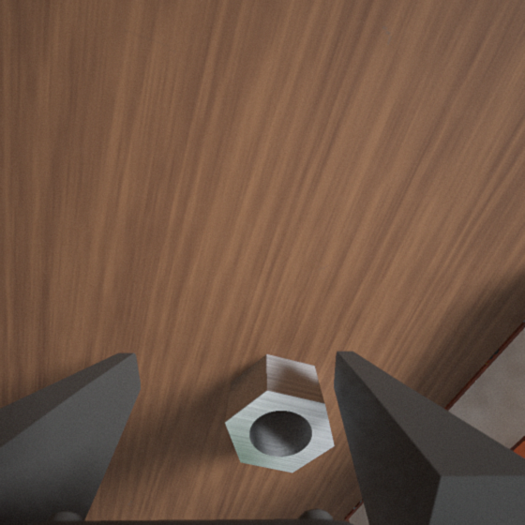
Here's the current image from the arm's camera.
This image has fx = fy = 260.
<question>How much do I need to move up or down, in my own frame, to center the gripper on the nut seen at column 277, row 429? [cm]</question>
<answer>down 3.7</answer>
<question>How much do I need to move up or down, in my own frame, to center the gripper on the surface at column 60, row 102? [cm]</question>
<answer>up 9.2</answer>
<question>How much do I need to move up or down, in my own frame, to center the gripper on the surface at column 403, row 182? [cm]</question>
<answer>up 6.8</answer>
